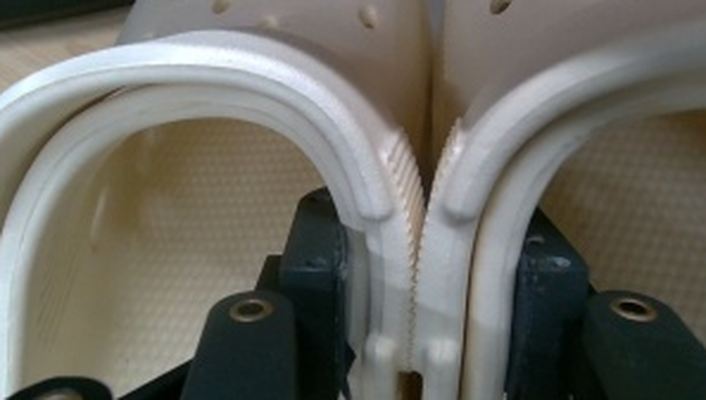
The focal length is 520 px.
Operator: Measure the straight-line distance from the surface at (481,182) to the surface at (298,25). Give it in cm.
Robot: That's roughly 7.0 centimetres.
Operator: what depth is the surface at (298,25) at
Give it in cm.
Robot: The camera is 12.3 centimetres from the surface at (298,25).
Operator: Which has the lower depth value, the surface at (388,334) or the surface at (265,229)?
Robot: The nearer one is the surface at (388,334).
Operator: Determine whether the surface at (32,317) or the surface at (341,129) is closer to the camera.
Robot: Closer: the surface at (341,129)
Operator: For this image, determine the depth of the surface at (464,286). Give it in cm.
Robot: 8.0 centimetres, roughly.
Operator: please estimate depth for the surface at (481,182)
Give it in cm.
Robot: The surface at (481,182) sits about 7.3 centimetres away.
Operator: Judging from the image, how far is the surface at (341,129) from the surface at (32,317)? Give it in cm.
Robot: It's about 8.8 centimetres.
